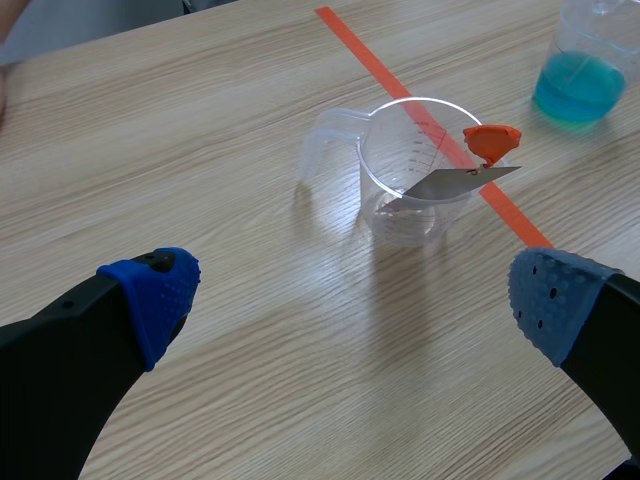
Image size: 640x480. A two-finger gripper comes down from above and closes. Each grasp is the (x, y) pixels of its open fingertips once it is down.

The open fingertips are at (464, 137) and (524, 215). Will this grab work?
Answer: Yes

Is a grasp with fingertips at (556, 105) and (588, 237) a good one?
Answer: No

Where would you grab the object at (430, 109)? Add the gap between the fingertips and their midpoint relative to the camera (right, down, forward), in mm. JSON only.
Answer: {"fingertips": [[334, 206], [392, 183]], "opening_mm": 48, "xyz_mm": [29, -38, 284]}

